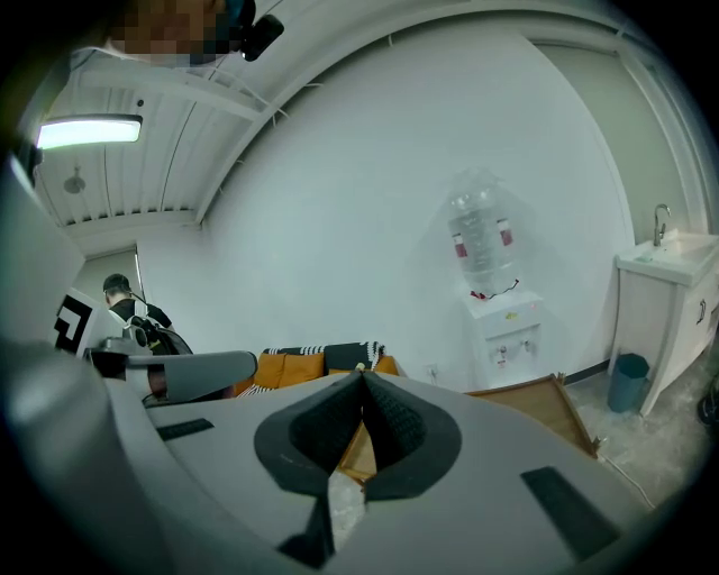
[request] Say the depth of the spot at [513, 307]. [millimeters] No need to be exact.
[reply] 517
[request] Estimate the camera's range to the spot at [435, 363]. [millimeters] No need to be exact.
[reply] 1018
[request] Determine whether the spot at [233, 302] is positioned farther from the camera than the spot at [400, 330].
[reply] Yes.
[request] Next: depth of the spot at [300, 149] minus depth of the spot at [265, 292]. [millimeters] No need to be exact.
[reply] -516
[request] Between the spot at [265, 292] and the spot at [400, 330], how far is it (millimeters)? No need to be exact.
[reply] 1352
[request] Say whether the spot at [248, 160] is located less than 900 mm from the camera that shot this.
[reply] No.
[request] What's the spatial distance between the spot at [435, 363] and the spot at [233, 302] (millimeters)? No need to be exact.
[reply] 2453
